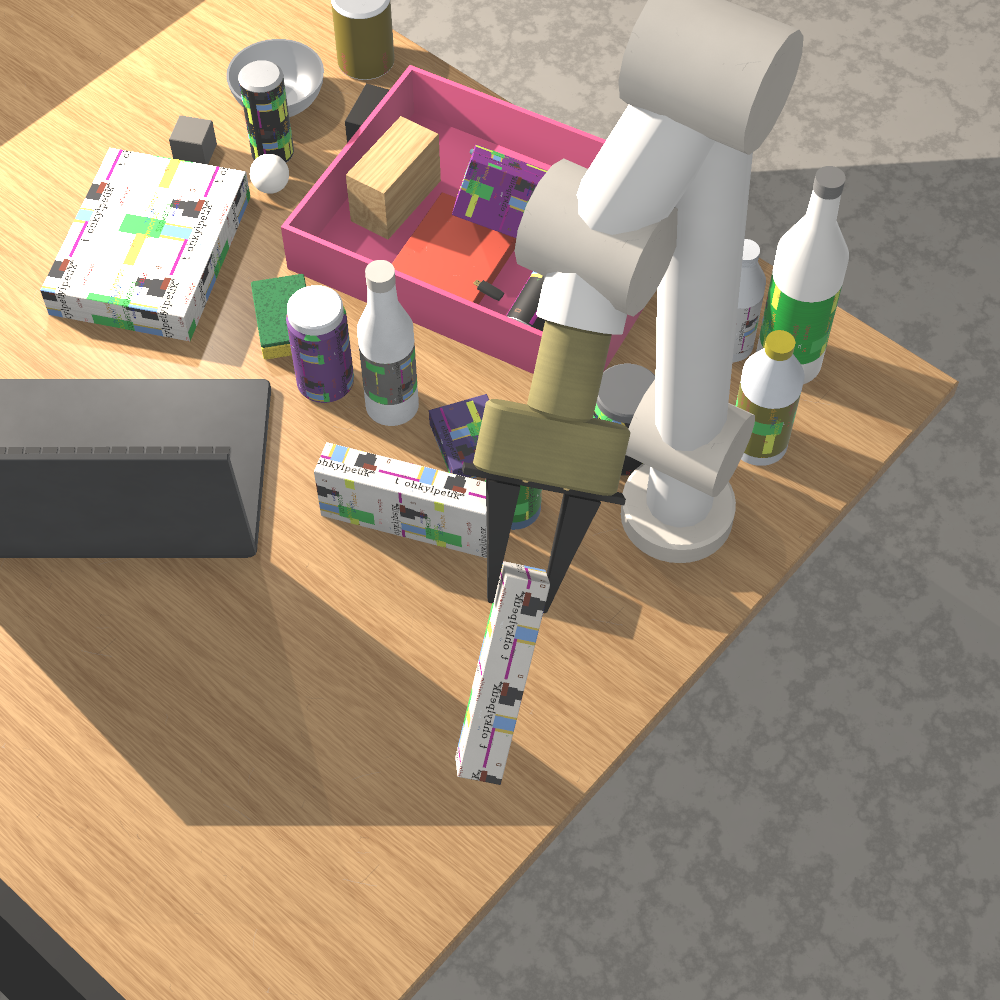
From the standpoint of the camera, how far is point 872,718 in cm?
271.3

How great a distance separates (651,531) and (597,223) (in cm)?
56.4

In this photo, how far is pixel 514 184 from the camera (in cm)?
196.8

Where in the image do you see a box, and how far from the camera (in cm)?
[402, 499], 178.6 cm

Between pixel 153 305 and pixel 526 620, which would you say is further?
pixel 153 305

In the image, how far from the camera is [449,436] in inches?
74.33

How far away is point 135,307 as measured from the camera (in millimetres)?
1963

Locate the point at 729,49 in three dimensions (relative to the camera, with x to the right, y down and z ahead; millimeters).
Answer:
(158, -309, 1183)

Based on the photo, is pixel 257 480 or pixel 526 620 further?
pixel 257 480

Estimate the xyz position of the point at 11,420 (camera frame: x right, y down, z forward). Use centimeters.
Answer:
(-54.4, -8.9, 192.0)

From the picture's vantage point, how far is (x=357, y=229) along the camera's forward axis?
2082 millimetres

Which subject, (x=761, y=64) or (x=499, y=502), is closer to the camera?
(x=761, y=64)

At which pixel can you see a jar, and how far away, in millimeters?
(320, 343), 1849 millimeters

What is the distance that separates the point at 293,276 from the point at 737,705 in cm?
111.1

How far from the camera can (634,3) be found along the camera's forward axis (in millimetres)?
3595

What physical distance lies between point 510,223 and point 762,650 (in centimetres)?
105.3

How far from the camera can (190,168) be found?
2.08 meters

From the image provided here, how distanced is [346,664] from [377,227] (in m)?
0.58

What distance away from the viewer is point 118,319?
1.99 metres
